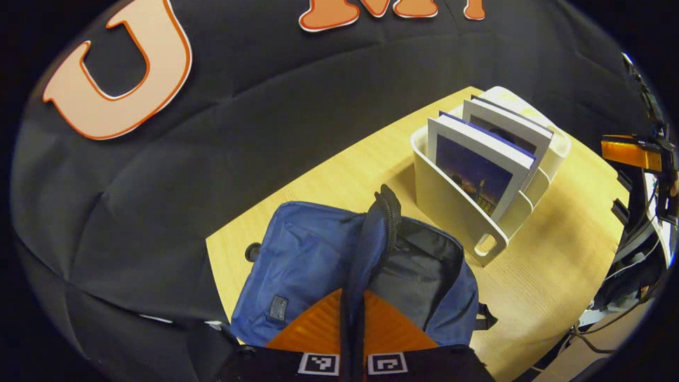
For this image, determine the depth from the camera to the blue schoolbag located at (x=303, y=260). 351 mm
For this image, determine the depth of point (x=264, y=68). 317 mm
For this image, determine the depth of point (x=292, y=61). 334 mm
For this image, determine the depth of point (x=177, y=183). 387 mm
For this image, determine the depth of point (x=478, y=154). 261 mm
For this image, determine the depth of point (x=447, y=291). 299 mm
